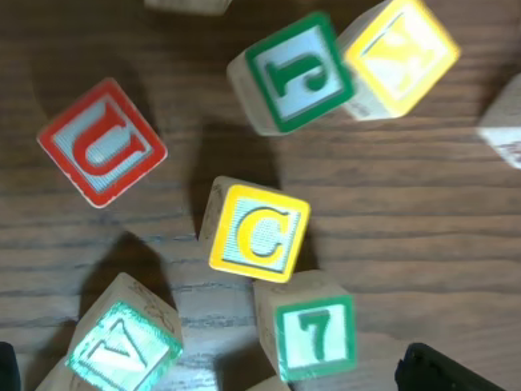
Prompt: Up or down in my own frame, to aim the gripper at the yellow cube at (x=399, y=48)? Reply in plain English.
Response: In the gripper's frame, the vertical direction toward the yellow cube at (x=399, y=48) is up.

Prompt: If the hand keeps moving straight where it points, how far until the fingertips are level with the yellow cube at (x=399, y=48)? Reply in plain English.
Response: In the pointing direction, the distance still to close between the jaws and the yellow cube at (x=399, y=48) is 0.082 m.

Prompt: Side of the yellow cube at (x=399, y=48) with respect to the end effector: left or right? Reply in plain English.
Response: The lateral correction needed for the yellow cube at (x=399, y=48) is to the right.

